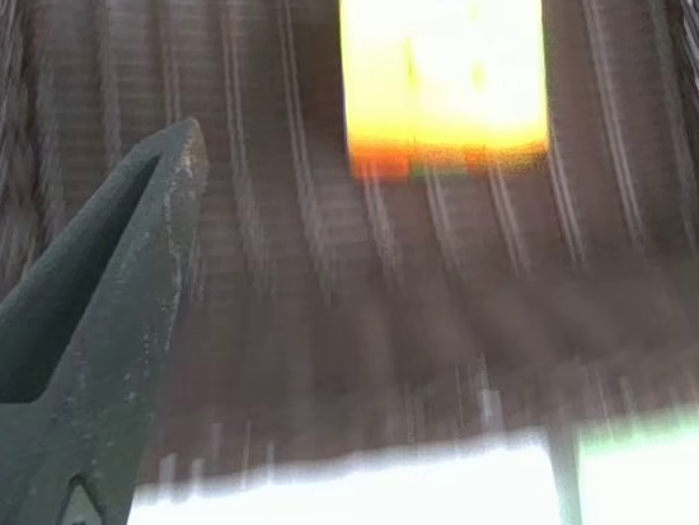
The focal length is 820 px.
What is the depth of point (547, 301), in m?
0.252
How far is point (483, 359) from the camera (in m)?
0.213
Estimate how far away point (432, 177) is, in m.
0.293
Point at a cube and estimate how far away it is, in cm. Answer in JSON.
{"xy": [442, 46], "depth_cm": 24.0}
